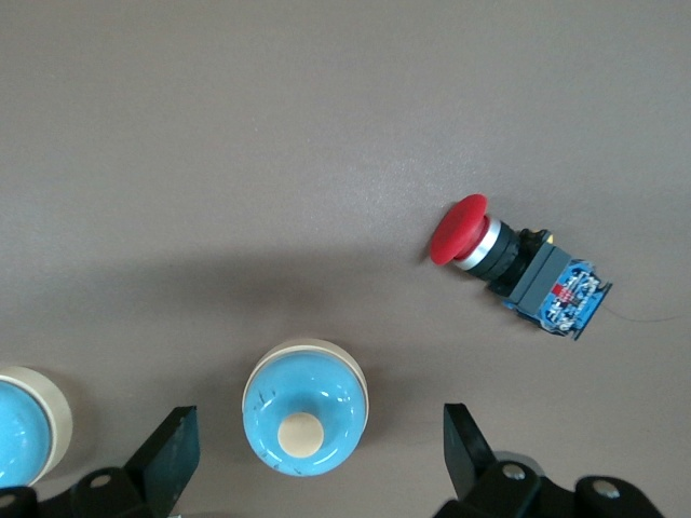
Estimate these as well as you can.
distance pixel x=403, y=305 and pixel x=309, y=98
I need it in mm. 115
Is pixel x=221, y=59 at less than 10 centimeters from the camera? no
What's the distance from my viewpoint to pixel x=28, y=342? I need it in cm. 21.3
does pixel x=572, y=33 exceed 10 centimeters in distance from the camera yes
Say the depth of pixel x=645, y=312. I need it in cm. 21.8
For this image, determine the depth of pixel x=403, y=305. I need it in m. 0.216
